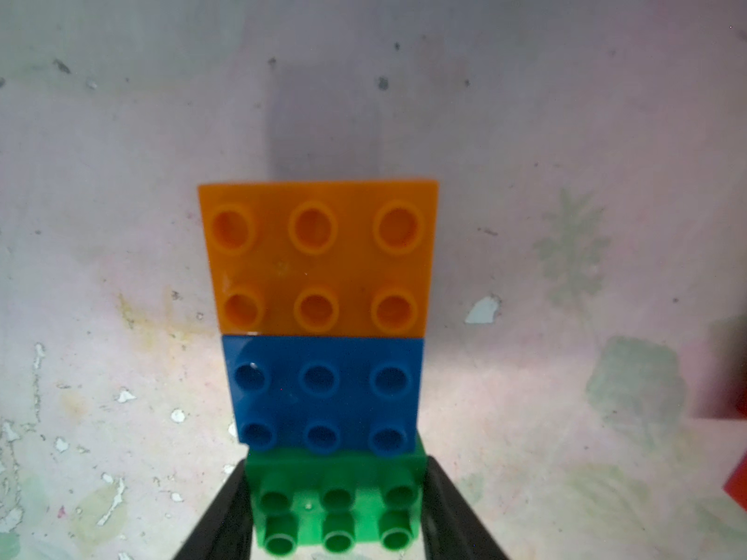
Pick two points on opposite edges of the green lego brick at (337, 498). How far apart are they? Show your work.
True size ≈ 4.3 cm
Opposite edges: (252, 506), (421, 492)
Apparent size = √((421 - 252)² + (506 - 492)²) = 170 px
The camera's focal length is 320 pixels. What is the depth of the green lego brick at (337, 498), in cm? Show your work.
Distance from the camera = focal length × true size / apparent size = 320 × 4.3 / 170 = 8.1 cm
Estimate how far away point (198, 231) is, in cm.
10.6
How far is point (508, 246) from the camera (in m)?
0.099
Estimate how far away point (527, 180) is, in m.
0.092
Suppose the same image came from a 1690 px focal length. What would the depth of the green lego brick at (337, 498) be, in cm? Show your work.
Distance from the camera = focal length × true size / apparent size = 1690 × 4.3 / 170 = 42.7 cm
